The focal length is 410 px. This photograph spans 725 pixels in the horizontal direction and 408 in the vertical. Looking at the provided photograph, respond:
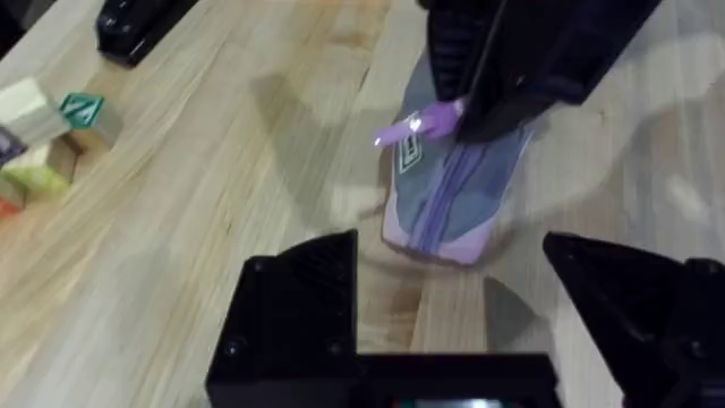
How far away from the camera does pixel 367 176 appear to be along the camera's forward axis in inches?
12.77

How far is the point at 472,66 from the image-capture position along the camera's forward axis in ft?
0.62

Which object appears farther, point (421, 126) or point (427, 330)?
point (427, 330)

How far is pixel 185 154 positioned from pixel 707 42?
0.50 metres

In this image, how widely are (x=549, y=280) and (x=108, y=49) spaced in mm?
405

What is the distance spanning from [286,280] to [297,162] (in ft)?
0.67

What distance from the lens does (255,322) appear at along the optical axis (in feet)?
0.38

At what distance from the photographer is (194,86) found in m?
0.36

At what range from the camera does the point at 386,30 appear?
0.40 m

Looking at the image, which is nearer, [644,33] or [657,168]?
[657,168]

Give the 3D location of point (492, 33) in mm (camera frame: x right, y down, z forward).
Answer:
(55, -72, 170)

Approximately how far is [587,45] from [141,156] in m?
0.31

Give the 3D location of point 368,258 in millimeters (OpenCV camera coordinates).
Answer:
(7, 36, 294)

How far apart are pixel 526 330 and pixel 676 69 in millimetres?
304

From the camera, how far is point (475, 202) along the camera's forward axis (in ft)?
0.82

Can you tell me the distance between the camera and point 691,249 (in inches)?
12.00

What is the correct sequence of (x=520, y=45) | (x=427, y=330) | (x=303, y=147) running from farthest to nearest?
(x=303, y=147) → (x=427, y=330) → (x=520, y=45)

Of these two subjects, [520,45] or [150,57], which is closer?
[520,45]

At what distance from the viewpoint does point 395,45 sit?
38.9cm

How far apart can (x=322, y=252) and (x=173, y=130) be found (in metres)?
0.25

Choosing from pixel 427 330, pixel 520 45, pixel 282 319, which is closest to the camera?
pixel 282 319

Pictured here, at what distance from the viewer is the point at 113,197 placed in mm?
309

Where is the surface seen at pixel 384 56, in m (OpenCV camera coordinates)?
(0.024, -0.141, 0.383)
